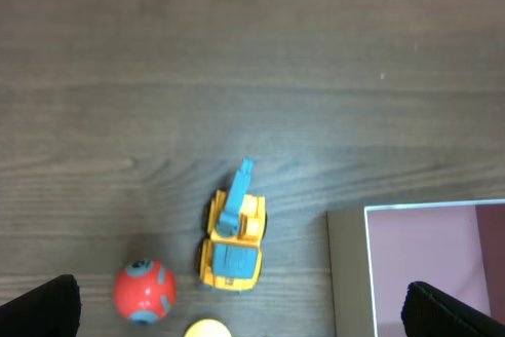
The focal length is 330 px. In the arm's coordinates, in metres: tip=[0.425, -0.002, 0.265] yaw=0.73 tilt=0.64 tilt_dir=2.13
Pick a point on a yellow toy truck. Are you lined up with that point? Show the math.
Yellow toy truck: at (229, 255)
Spot straight below the gripper: (213, 251)
Offset right in the picture ≈ 0.014 m
Offset up in the picture ≈ -0.003 m
Picture right, in the arm's axes = (cos(yaw), sin(yaw)) = (cos(0.73), sin(0.73)) = (0.745, 0.667)
Picture up, in the arm's axes = (-sin(yaw), cos(yaw)) = (-0.667, 0.745)
Move = offset right · picture right + offset up · picture up = 0.014 · (0.745, 0.667) + (-0.003) · (-0.667, 0.745) = (0.012, 0.007) m
New position = tip + move = (0.425, -0.002) + (0.012, 0.007) = (0.437, 0.005) m
Distance to move = √(0.012² + 0.007²) = 0.014 m
Lined up (within 0.02 m)? 0.014 < 0.02, so yes
